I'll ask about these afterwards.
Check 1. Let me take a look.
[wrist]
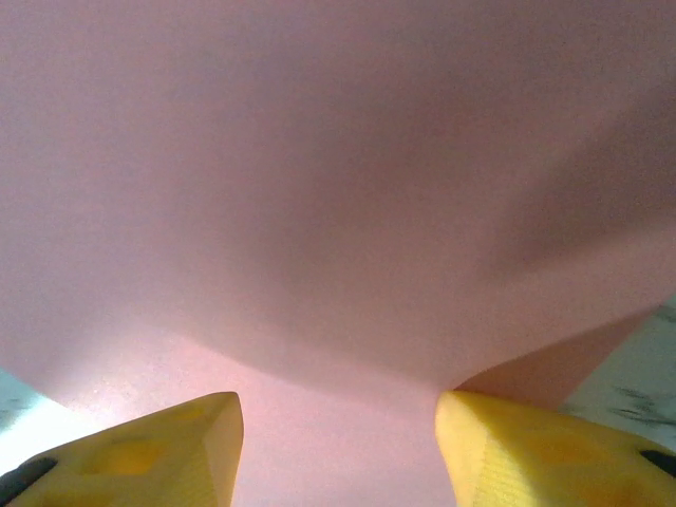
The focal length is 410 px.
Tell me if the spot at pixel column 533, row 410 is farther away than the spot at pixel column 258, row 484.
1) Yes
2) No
2) No
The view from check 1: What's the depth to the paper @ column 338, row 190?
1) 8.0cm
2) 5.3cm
1) 8.0cm
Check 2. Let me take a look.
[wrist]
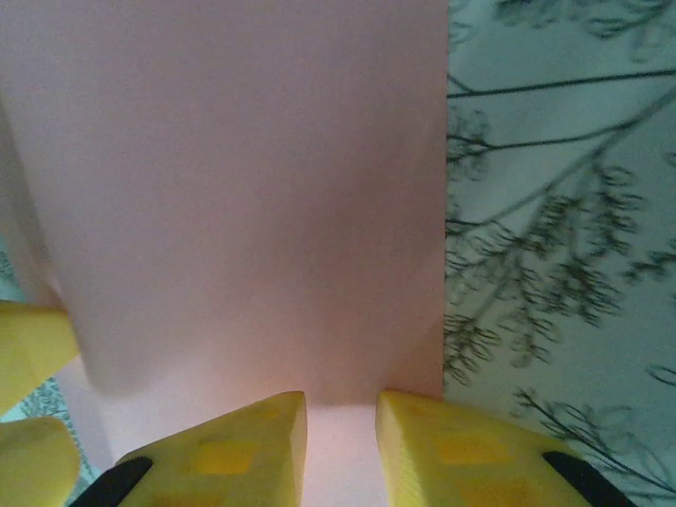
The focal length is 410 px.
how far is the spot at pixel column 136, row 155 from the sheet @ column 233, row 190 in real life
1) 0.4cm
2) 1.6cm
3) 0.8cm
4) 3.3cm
4) 3.3cm
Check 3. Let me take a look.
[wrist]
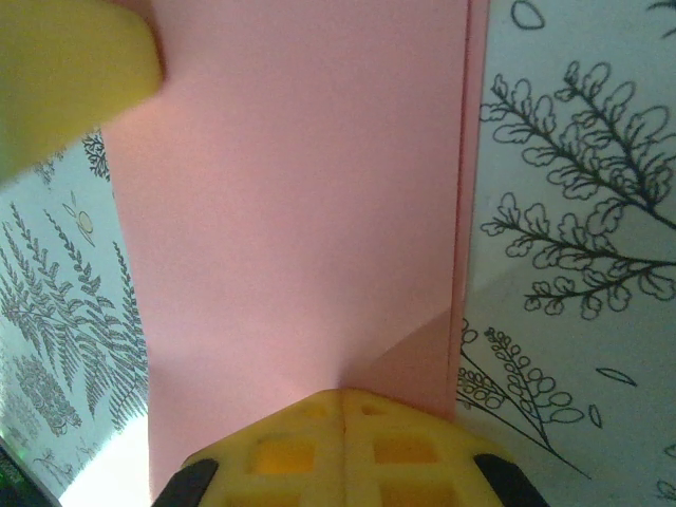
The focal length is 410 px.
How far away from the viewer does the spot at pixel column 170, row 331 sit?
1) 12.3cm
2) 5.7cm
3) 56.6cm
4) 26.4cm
1) 12.3cm
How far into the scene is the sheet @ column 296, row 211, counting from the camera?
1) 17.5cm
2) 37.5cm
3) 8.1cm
3) 8.1cm
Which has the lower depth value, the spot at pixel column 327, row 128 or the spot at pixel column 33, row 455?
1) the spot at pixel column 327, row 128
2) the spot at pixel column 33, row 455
1) the spot at pixel column 327, row 128
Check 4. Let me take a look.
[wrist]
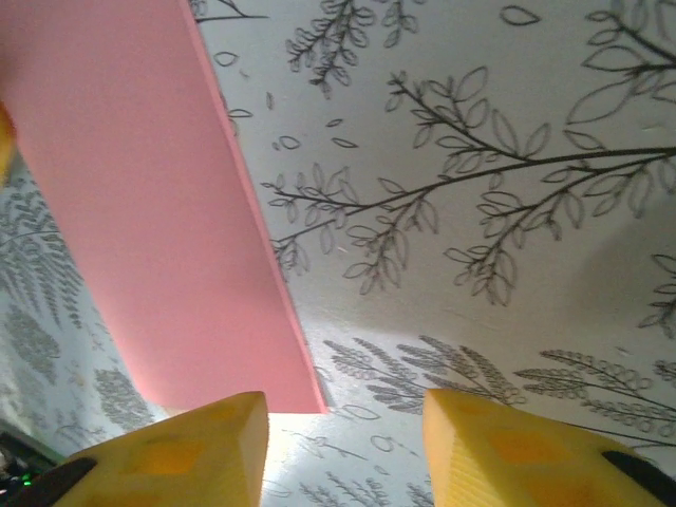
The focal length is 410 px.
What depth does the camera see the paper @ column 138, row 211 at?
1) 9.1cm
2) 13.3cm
2) 13.3cm
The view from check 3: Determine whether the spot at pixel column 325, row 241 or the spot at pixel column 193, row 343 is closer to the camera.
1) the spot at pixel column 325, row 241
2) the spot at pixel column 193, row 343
1) the spot at pixel column 325, row 241
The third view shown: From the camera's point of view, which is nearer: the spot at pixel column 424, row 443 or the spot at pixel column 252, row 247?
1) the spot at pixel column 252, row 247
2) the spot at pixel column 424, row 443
2) the spot at pixel column 424, row 443
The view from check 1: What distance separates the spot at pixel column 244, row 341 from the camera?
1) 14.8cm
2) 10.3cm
2) 10.3cm
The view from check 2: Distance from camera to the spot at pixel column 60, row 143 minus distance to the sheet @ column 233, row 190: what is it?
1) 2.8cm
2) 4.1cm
1) 2.8cm
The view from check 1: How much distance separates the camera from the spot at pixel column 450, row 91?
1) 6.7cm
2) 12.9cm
1) 6.7cm
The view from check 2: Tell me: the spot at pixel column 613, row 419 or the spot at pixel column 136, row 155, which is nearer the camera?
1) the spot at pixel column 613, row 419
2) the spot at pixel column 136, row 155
1) the spot at pixel column 613, row 419
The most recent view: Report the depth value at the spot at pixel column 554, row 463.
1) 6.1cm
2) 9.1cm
1) 6.1cm
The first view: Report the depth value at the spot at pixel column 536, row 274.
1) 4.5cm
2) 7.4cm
2) 7.4cm
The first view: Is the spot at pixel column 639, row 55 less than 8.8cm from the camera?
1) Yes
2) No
1) Yes
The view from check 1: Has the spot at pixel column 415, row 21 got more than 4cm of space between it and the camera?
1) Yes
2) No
1) Yes
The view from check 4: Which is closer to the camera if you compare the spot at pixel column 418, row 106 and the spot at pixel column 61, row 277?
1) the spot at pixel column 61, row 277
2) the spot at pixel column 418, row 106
2) the spot at pixel column 418, row 106
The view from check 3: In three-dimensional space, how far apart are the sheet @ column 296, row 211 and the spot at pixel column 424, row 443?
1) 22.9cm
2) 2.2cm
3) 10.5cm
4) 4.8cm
4) 4.8cm
